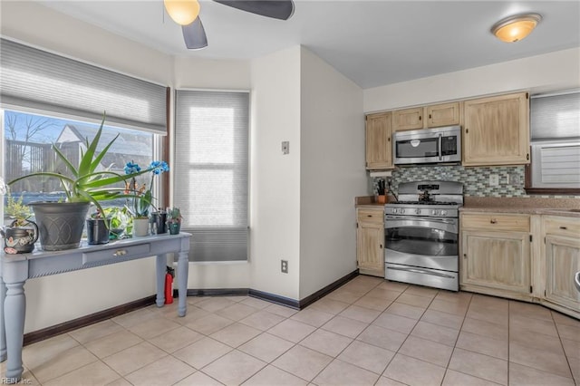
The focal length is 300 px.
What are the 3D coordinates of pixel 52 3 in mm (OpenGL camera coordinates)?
(-1745, 1393, -2221)

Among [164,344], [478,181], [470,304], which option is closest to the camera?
[164,344]

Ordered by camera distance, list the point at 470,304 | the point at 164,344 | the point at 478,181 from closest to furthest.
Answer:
the point at 164,344 → the point at 470,304 → the point at 478,181

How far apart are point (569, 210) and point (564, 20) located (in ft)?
5.81

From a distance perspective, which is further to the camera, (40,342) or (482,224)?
(482,224)

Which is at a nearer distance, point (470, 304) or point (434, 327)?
point (434, 327)

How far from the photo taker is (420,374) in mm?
1817

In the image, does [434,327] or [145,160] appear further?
[145,160]

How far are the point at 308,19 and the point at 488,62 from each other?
7.06 feet

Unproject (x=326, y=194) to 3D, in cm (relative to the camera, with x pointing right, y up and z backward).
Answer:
(40, -1, -329)

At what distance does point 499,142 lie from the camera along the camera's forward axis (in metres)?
3.29

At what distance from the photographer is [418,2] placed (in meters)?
2.20

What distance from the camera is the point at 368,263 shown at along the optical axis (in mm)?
3838

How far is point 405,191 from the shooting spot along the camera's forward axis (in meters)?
4.10

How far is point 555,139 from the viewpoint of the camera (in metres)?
3.21

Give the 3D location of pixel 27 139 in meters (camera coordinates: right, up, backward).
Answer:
(-1.95, 0.40, -2.25)

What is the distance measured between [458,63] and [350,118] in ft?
4.18

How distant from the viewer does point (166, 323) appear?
2490 millimetres

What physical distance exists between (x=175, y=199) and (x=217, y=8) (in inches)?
69.8

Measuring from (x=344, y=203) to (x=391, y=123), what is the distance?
4.20ft

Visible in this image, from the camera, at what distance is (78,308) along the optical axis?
95.0 inches

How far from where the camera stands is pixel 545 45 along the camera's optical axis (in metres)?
2.89

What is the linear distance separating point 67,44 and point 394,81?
11.1ft
